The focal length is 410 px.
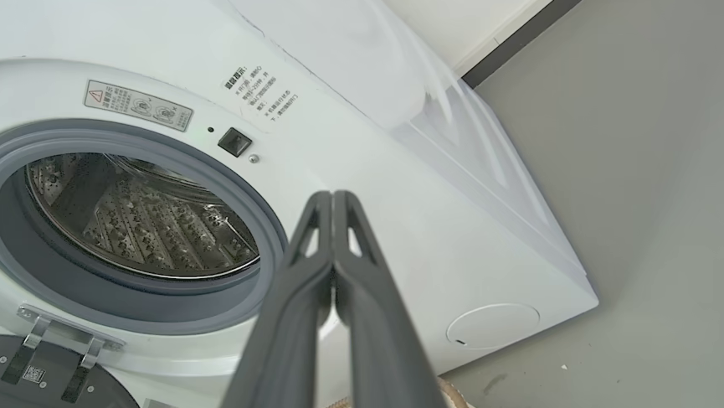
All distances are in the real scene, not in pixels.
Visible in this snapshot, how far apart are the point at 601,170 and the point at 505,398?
350 mm

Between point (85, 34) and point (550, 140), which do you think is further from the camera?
point (550, 140)

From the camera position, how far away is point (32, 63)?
272 mm

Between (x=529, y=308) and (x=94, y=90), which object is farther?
(x=529, y=308)

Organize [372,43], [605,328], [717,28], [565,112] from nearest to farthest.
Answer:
1. [372,43]
2. [605,328]
3. [717,28]
4. [565,112]

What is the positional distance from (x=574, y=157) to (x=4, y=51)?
2.348ft

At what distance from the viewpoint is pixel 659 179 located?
0.56 meters

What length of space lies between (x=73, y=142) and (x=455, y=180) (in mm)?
333

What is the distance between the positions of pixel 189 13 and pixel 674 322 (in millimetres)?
559

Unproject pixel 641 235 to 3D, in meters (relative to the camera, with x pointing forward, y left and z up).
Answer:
(0.543, -0.349, -0.039)

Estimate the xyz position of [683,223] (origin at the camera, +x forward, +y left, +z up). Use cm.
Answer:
(51.4, -38.1, -2.2)

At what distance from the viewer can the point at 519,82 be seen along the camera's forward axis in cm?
85.5

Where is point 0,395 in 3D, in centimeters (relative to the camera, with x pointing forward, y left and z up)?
(45.6, 43.1, -23.0)

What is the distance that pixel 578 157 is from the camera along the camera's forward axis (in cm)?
66.5

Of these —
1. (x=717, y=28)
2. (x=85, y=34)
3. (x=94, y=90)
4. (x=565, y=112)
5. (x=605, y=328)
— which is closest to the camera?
(x=85, y=34)

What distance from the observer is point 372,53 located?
1.421ft

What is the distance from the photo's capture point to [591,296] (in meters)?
0.50

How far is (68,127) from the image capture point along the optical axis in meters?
0.32

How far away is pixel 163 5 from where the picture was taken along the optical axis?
241mm

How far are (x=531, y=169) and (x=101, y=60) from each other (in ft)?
2.16

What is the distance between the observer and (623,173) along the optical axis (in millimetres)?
599

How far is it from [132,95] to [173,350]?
0.41m

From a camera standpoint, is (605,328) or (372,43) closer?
(372,43)
